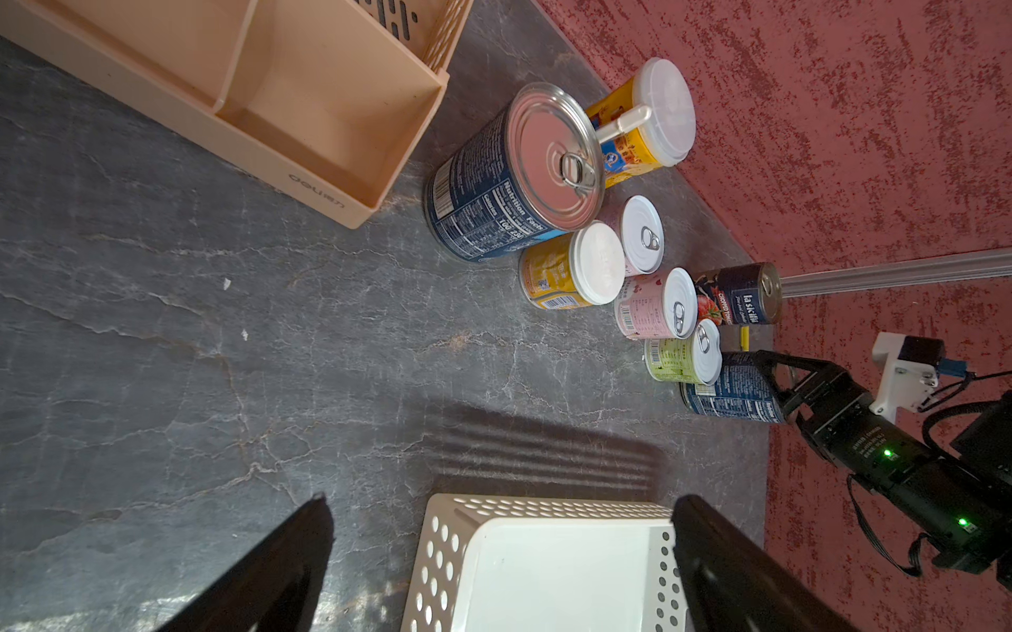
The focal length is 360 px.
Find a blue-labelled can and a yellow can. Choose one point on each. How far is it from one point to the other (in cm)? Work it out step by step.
Blue-labelled can: at (518, 189), depth ≈ 20.1 cm
Yellow can: at (574, 266), depth ≈ 28.4 cm
Gap in the image plane ≈ 5.8 cm
Depth gap = 28.4 − 20.1 = 8.3 cm
Total distance = √(gap in the image plane² + depth gap²) = √(5.8² + 8.3²) = 10.1 cm
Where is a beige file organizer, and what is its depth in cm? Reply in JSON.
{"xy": [290, 84], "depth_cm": 22.1}
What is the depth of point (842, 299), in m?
0.731
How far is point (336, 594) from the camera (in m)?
0.227
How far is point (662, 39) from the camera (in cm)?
41.5
